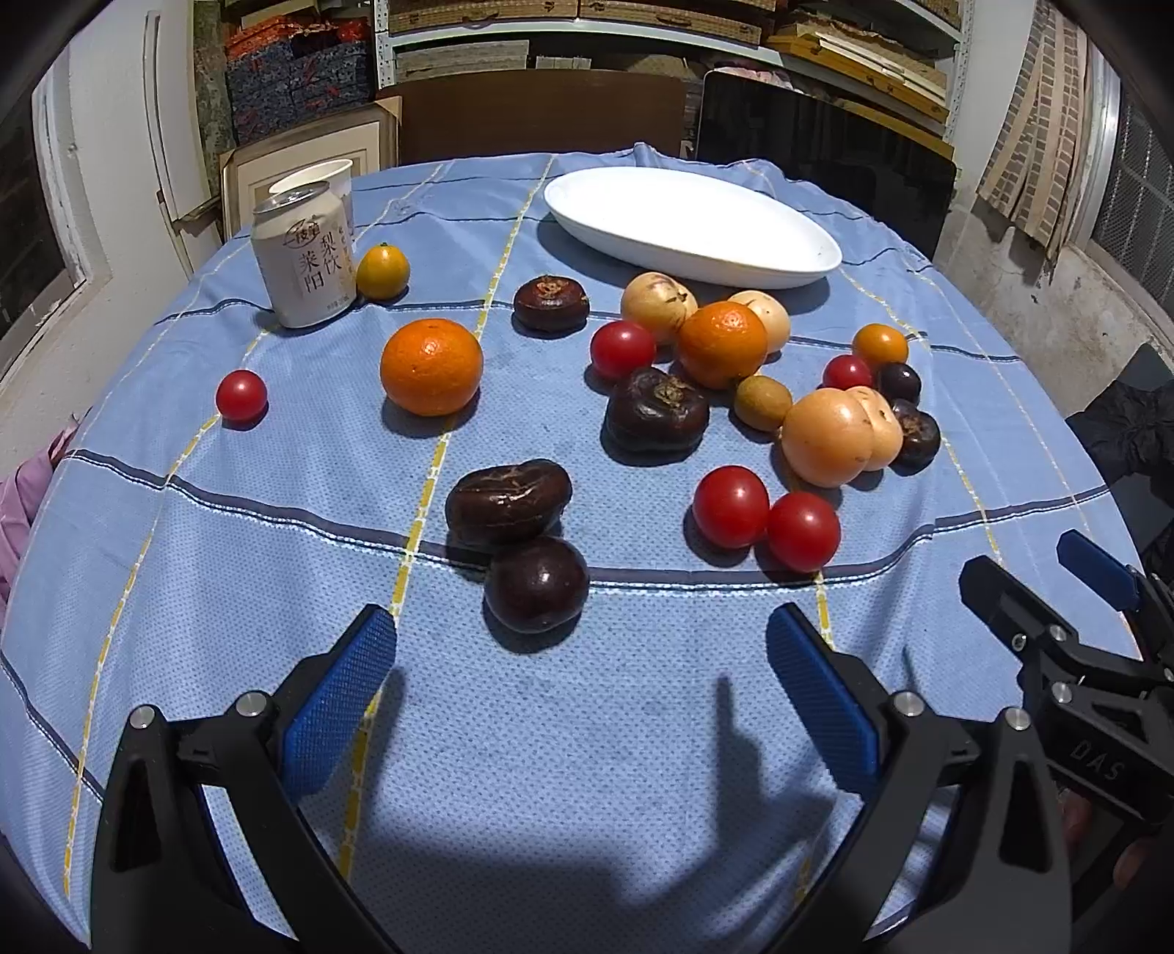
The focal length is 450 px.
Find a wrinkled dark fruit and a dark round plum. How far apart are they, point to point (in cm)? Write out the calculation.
Wrinkled dark fruit: pixel (508, 500), depth ~ 13.8 cm
Dark round plum: pixel (536, 585), depth ~ 12.8 cm
Offset across the image ~ 2.6 cm
Depth offset = 13.8 - 12.8 = 1.0 cm
Straight-line distance = sqrt(offset across the image**2 + depth offset**2) = sqrt(2.6**2 + 1.0**2) = 2.8 cm
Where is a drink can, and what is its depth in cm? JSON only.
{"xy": [304, 252], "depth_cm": 20.7}
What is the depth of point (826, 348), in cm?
25.9
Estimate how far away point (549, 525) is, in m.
0.145
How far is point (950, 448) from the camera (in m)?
0.211
